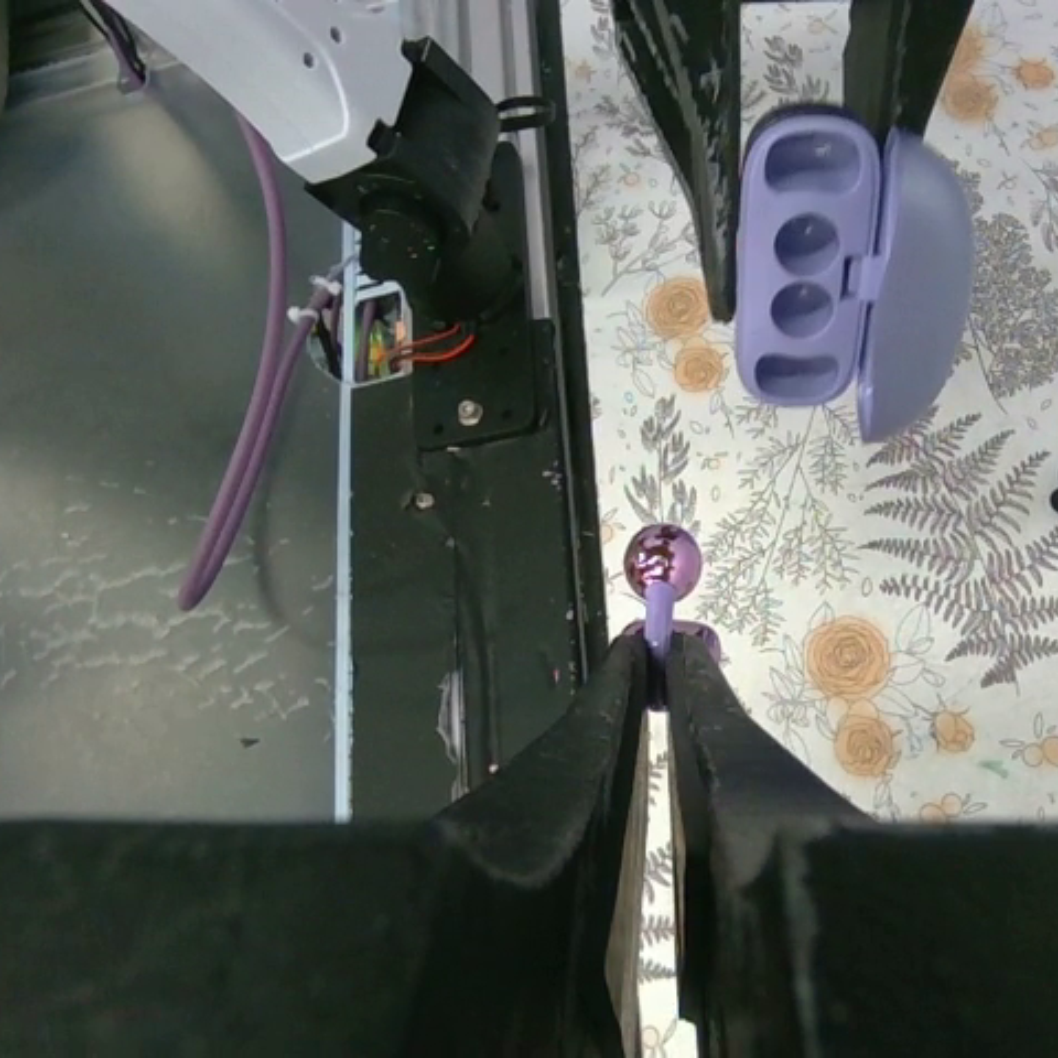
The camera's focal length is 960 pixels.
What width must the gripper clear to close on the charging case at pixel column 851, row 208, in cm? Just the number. 4.7
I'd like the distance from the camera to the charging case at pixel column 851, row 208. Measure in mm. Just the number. 186
